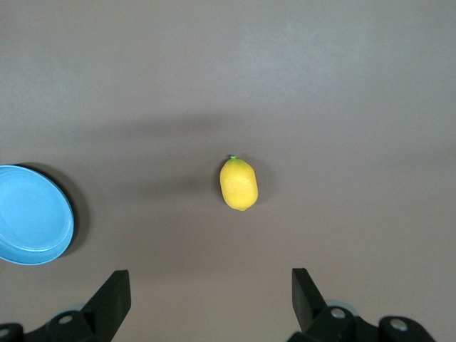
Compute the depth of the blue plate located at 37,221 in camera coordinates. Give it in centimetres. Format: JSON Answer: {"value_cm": 51.5}
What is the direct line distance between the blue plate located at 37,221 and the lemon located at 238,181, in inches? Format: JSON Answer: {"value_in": 15.5}
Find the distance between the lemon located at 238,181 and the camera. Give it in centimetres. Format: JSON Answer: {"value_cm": 43.4}
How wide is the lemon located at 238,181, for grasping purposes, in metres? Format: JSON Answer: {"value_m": 0.057}
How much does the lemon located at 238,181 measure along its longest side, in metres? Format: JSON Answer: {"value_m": 0.090}
